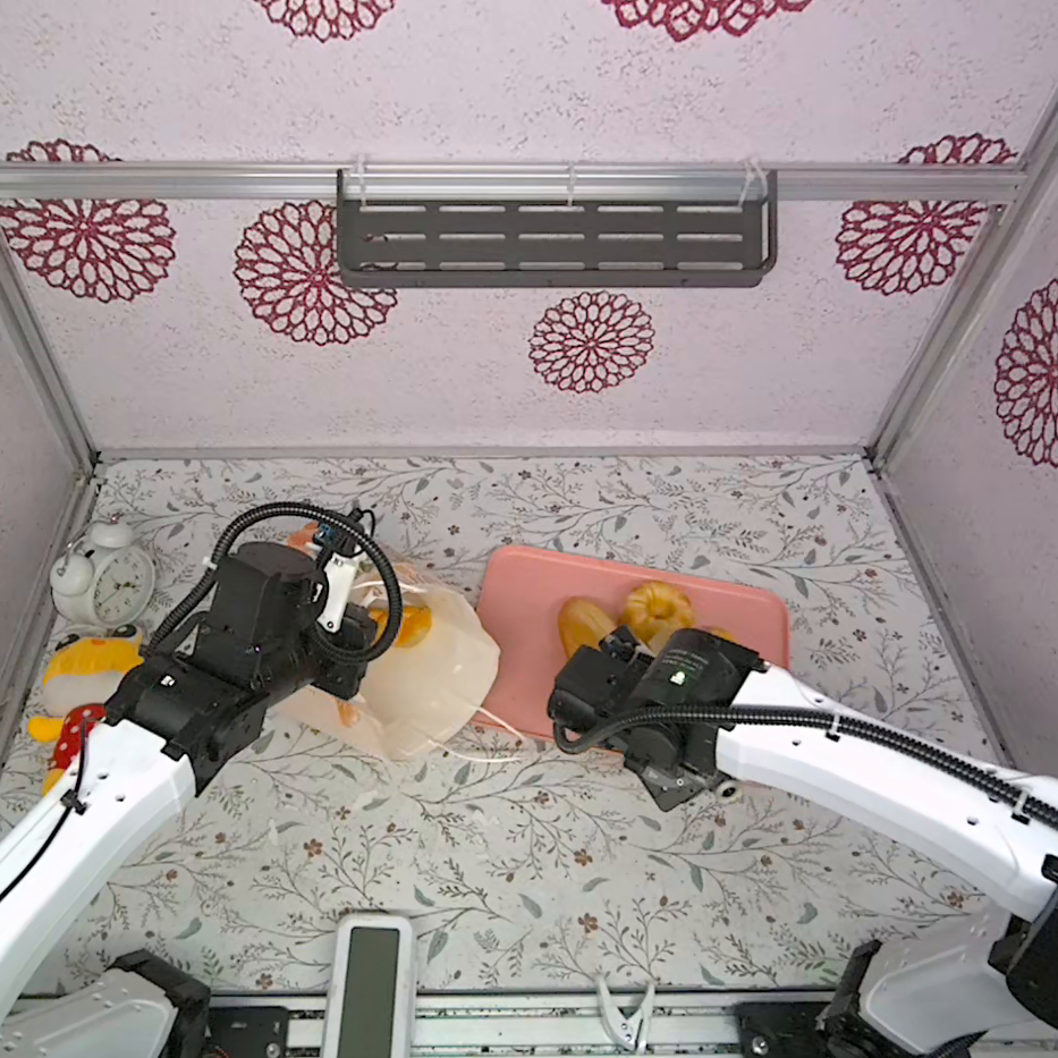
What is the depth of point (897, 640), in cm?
103.8
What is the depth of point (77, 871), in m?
0.46
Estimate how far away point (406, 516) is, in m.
1.17
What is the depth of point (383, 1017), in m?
0.74
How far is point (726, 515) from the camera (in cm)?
117.1
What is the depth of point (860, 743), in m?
0.49
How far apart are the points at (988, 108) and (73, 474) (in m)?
1.26
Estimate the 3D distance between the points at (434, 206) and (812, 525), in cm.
66.2
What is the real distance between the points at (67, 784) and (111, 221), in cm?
74.4
